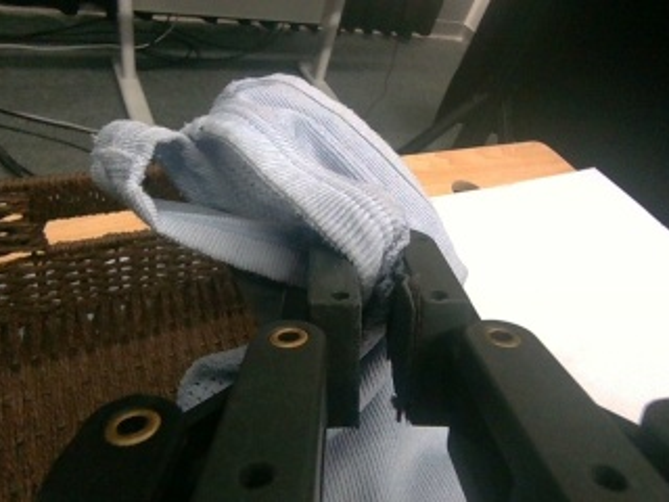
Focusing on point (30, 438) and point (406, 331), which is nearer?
point (406, 331)

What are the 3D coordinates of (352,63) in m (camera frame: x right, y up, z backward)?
(0.085, 0.904, -2.194)

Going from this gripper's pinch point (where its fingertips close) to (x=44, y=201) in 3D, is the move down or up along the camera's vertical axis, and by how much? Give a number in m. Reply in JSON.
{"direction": "up", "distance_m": 0.034}

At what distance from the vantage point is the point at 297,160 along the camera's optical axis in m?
0.110

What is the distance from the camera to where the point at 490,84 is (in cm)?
157.1

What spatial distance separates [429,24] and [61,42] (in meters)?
1.926

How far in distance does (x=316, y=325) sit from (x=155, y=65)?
1911 mm

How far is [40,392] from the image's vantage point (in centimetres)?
27.2

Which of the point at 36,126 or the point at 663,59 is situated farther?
the point at 36,126

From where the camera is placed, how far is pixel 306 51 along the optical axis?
2142 millimetres

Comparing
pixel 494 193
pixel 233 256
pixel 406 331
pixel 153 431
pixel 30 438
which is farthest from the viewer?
pixel 494 193

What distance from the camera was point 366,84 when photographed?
6.852 ft

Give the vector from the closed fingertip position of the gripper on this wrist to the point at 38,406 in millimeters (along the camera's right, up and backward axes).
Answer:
(-185, -86, -153)

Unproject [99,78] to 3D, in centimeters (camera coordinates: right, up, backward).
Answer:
(-82.5, 60.6, -157.0)

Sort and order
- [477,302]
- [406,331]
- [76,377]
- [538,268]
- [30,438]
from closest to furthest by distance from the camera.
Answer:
[406,331]
[30,438]
[76,377]
[477,302]
[538,268]

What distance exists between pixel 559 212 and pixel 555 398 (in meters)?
0.590

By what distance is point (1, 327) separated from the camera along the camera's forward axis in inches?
11.31

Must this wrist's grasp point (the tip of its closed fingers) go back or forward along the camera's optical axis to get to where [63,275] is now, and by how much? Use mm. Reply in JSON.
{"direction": "forward", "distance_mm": 172}

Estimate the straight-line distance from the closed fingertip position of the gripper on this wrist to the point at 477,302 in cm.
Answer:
34.9

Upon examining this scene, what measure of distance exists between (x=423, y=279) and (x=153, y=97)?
1717 millimetres

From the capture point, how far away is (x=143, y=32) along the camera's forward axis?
180.7 cm

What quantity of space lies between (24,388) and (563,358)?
0.424 m

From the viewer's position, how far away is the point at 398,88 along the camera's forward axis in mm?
2142

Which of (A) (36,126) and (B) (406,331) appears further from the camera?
(A) (36,126)

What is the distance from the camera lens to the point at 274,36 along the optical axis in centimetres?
214.2

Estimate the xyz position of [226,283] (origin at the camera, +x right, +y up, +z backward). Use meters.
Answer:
(-0.086, -0.026, -0.360)

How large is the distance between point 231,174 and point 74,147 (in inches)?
57.26
